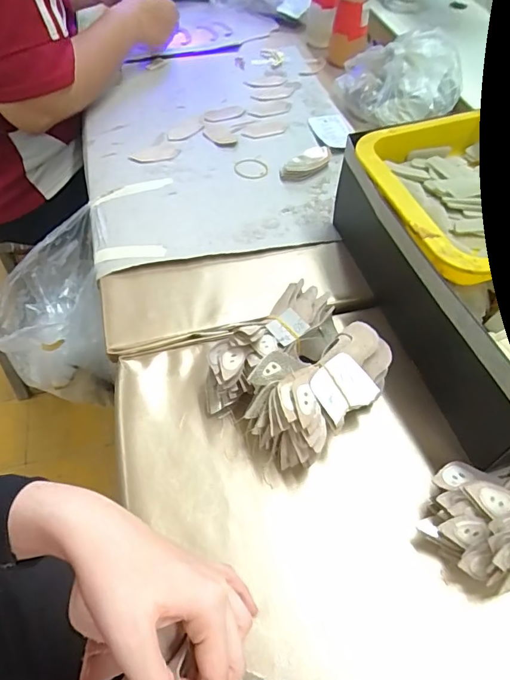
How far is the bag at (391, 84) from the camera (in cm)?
67.1
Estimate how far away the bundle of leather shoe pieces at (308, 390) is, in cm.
39.9
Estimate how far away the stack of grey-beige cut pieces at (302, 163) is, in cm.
62.3
